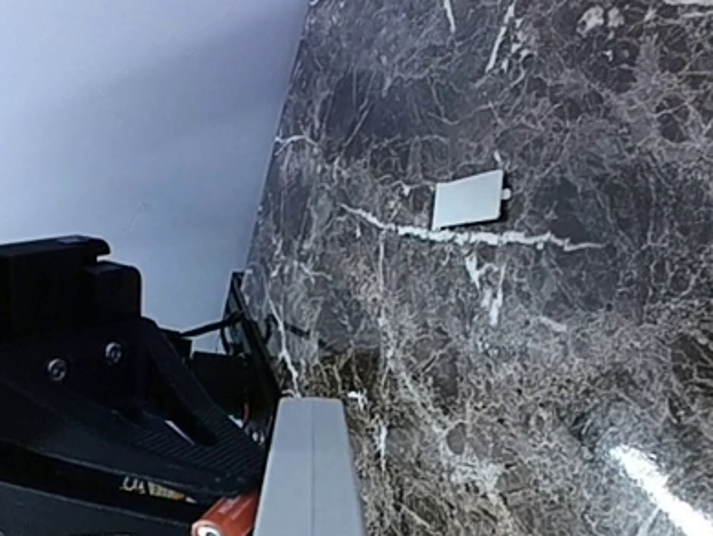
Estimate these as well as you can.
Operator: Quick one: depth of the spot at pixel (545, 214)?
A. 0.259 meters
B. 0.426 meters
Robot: A. 0.259 meters
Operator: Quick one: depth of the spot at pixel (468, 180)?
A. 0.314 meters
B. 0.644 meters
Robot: A. 0.314 meters
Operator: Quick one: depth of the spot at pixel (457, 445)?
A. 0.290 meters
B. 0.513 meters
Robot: A. 0.290 meters
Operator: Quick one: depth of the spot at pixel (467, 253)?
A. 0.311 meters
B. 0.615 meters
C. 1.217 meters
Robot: A. 0.311 meters
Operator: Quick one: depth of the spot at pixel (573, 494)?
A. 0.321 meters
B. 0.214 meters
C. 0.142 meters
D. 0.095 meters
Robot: B. 0.214 meters
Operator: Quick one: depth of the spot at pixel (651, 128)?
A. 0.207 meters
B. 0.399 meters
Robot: A. 0.207 meters
